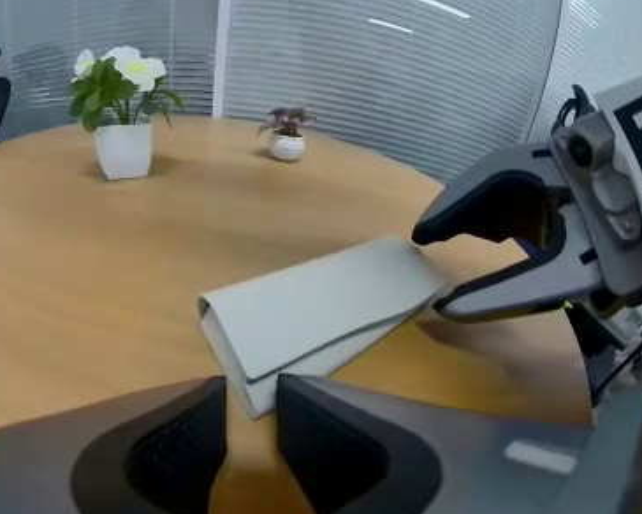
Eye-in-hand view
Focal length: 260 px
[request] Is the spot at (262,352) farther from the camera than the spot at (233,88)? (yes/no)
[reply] no
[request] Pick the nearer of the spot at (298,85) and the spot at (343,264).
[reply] the spot at (343,264)
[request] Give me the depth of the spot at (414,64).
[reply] 28.6 inches
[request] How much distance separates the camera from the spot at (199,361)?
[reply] 4.7 inches
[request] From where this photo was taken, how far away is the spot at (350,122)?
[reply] 32.1 inches
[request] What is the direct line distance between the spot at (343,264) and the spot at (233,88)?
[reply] 31.5 inches
